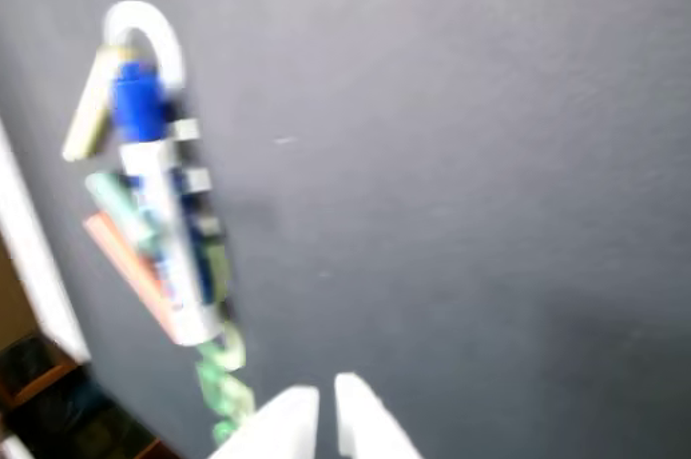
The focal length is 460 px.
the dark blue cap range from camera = 16.2 cm
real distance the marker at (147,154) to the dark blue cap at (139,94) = 2.2 cm
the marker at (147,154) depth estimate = 17.0 cm
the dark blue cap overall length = 2.8 cm
